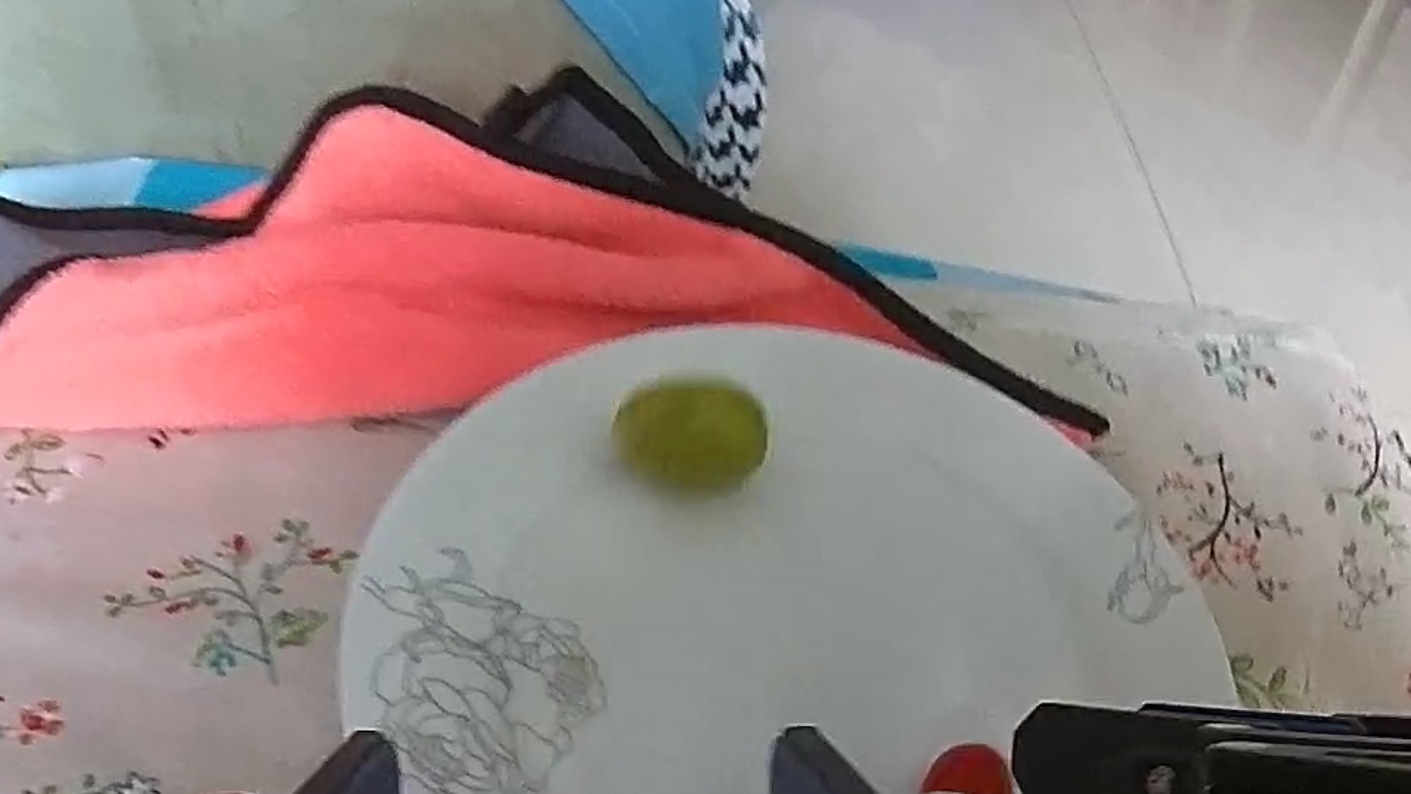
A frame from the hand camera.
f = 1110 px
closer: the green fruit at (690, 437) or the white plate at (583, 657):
the white plate
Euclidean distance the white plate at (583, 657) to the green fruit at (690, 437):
3 in
